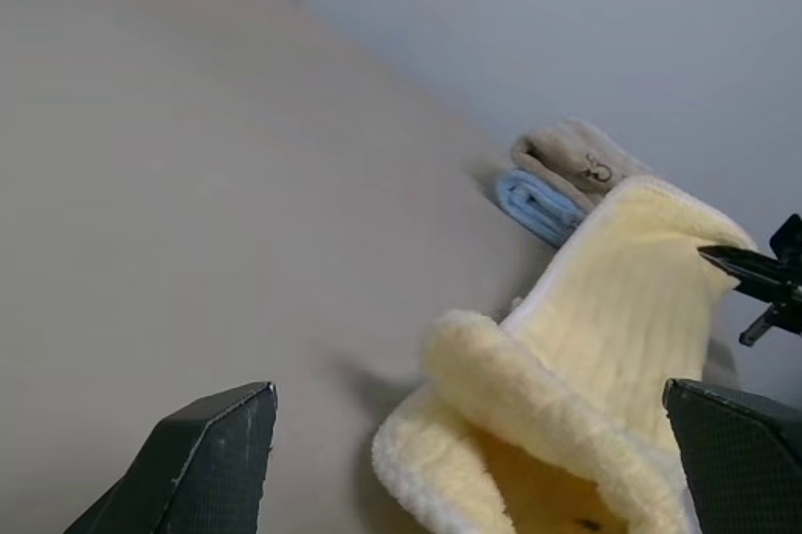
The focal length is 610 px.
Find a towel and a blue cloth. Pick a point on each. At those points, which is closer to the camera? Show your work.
Towel: pixel (583, 436), depth ≈ 15.8 cm
Blue cloth: pixel (525, 198), depth ≈ 56.1 cm
Compare the depths: 15.8 < 56.1
Closer: towel
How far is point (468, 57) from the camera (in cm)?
88.4
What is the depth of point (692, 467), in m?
0.095
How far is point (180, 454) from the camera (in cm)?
7.0
